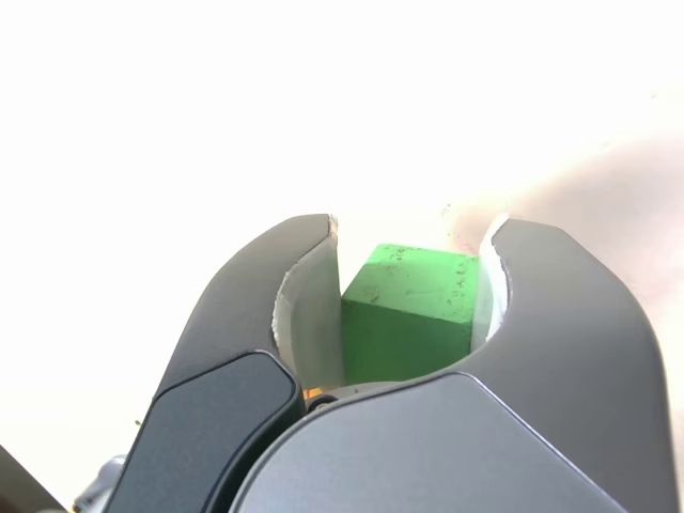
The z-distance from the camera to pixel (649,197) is 19.9 cm.
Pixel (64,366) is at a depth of 39.9 cm.
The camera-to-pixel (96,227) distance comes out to 31.9 cm.
